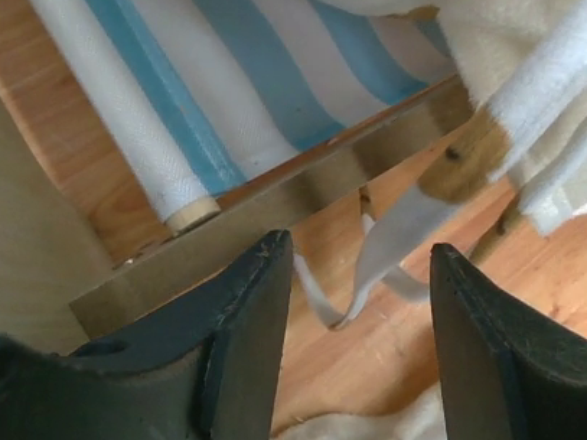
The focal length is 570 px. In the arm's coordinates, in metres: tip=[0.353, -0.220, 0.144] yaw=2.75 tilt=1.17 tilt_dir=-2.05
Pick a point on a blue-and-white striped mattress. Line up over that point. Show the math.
Blue-and-white striped mattress: at (217, 72)
Going straight down, the gripper lands at: (309, 291)
Gap right in the picture ~ -0.043 m
Gap up in the picture ~ 0.060 m
Picture right, in the arm's axes = (cos(yaw), sin(yaw)) = (cos(2.75), sin(2.75)) = (-0.924, 0.382)
Picture up, in the arm's axes = (-sin(yaw), cos(yaw)) = (-0.382, -0.924)
Move = gap right * picture right + gap up * picture up = -0.043 * (-0.924, 0.382) + 0.060 * (-0.382, -0.924) = (0.017, -0.072) m
New position = tip + move = (0.353, -0.220) + (0.017, -0.072) = (0.370, -0.292) m
Length of the move = sqrt(0.017**2 + (-0.072)**2) = 0.074 m
Lined up before moving (within 0.02 m)? 0.074 >= 0.02, so no
